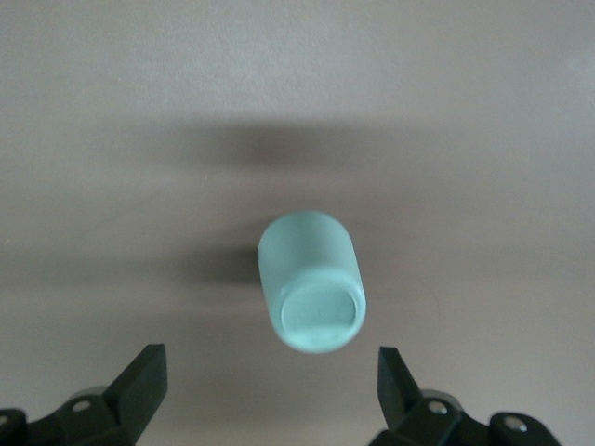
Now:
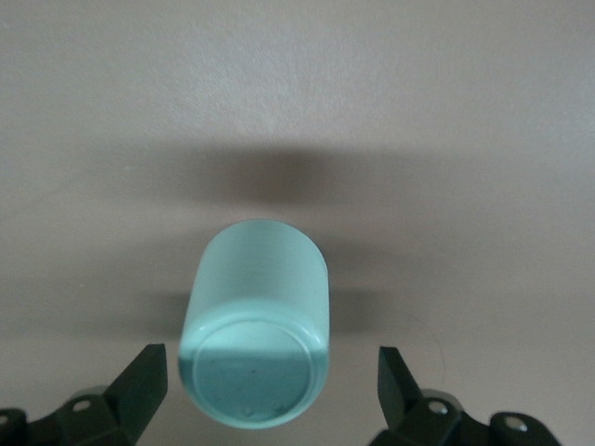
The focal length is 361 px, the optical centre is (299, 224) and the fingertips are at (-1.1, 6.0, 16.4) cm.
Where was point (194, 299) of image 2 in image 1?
[266, 271]
